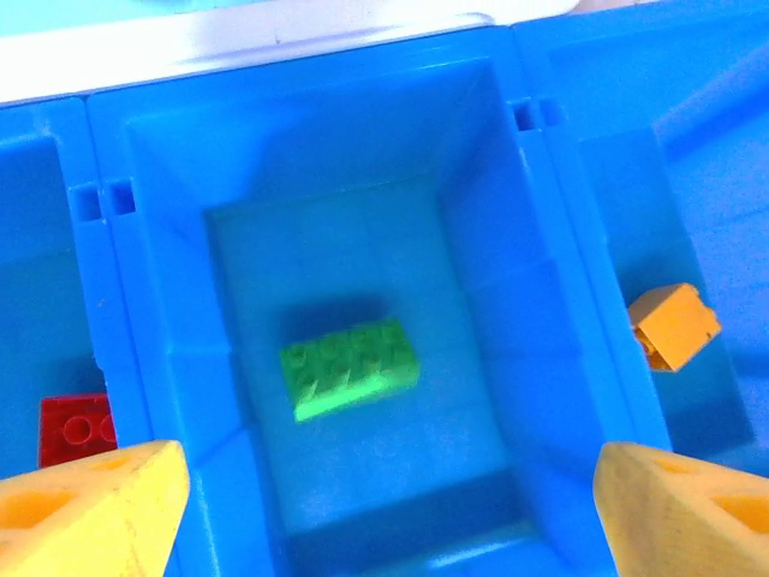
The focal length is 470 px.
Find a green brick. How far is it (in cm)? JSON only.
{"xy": [350, 367], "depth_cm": 22.5}
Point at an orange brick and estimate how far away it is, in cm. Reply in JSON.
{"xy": [673, 328], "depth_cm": 25.1}
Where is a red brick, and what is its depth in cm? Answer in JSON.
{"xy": [76, 426], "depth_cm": 22.1}
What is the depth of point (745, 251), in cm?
26.0
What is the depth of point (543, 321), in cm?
18.4
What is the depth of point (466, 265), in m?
0.254
